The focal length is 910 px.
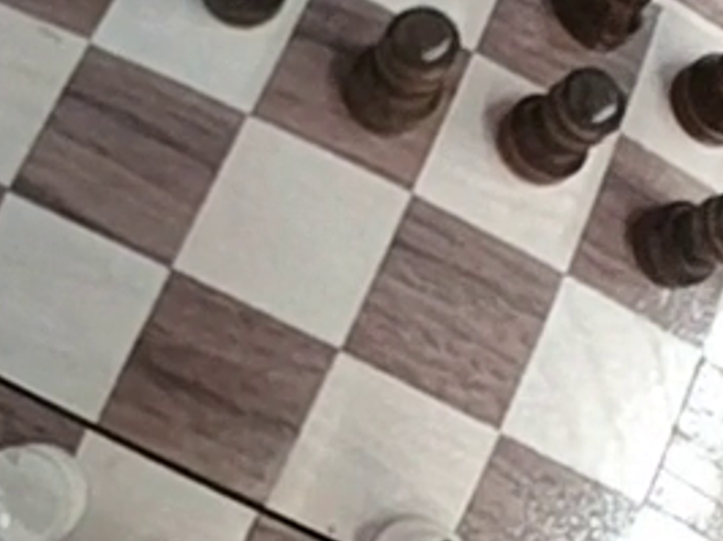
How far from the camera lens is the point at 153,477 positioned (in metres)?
0.141

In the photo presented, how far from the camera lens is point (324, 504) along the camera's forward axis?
0.477 ft

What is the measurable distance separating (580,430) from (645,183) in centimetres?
4.7

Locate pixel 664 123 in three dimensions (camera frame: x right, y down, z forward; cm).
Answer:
(5.8, -2.8, 16.8)

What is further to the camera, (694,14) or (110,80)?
(694,14)

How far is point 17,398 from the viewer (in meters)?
0.139

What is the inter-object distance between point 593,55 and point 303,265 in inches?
2.71

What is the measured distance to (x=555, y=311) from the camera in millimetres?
158

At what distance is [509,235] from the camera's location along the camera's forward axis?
0.158m

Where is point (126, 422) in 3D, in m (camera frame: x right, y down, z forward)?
(-0.037, 0.024, 0.142)

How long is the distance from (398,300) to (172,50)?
0.188 feet

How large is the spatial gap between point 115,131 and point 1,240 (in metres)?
0.026

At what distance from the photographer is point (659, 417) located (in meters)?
0.158

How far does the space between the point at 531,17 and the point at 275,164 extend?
5.7 cm

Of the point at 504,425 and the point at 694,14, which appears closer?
the point at 504,425

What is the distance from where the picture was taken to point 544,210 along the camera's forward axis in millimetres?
160

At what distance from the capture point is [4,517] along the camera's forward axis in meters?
0.101

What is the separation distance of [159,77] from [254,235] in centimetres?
3.2

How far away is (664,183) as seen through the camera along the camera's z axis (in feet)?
0.544

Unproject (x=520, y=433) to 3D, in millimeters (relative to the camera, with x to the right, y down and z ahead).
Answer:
(27, 27, 153)
